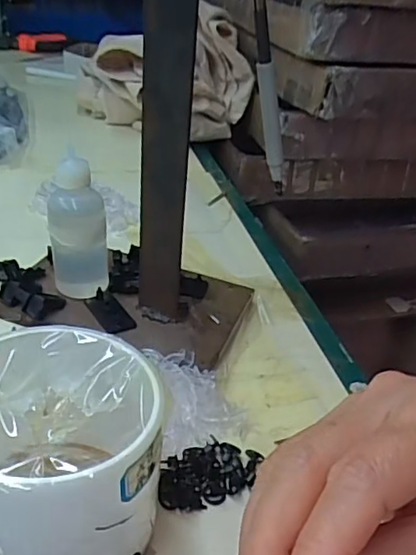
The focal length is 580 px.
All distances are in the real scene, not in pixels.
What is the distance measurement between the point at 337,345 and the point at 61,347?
203 mm

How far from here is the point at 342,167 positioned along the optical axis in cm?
66.8

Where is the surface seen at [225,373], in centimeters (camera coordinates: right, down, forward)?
(1.0, 5.6, 33.2)

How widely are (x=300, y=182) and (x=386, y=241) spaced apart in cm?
11.5

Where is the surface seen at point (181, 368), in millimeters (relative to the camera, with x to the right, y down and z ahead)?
(-15, 51, 321)

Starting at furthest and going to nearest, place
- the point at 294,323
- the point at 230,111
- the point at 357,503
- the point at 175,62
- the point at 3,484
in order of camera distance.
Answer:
the point at 230,111, the point at 294,323, the point at 175,62, the point at 3,484, the point at 357,503

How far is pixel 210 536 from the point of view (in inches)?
9.72

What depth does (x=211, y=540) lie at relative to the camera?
245 millimetres

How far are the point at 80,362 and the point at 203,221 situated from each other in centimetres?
30.1

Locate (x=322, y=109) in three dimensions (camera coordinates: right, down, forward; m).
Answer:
(0.113, -0.165, 0.591)

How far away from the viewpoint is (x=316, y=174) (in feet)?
2.18

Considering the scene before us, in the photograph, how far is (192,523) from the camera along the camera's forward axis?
0.824 feet

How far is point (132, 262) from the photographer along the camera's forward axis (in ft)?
1.33

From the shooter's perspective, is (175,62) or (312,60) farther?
(312,60)

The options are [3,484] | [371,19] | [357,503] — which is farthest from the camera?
[371,19]

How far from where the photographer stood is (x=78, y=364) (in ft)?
0.76

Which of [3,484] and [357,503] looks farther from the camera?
[3,484]

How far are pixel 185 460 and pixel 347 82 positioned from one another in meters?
0.45

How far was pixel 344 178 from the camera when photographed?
0.68 metres

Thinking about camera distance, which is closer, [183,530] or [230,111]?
[183,530]

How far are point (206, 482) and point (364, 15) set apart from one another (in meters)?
0.49

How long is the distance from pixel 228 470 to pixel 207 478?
1.1cm

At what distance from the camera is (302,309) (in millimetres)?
410
